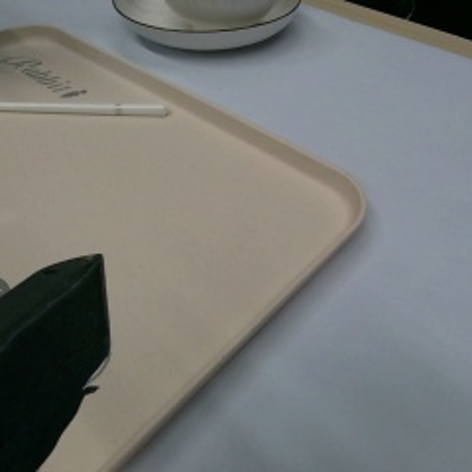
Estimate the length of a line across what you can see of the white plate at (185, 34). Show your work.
Physical size ≈ 13.3 cm
Opposite edges: (134, 25), (286, 25)
Apparent size = 286 − 134 = 152 px
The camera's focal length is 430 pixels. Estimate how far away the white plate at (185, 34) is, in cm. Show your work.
Depth = focal length × physical size / apparent size = 430 × 13.3 / 152 = 37.6 cm
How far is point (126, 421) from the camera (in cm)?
17.1
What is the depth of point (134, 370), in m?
0.185
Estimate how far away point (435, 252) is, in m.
0.239
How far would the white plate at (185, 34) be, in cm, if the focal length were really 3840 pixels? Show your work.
Depth = focal length × physical size / apparent size = 3840 × 13.3 / 152 = 336.0 cm
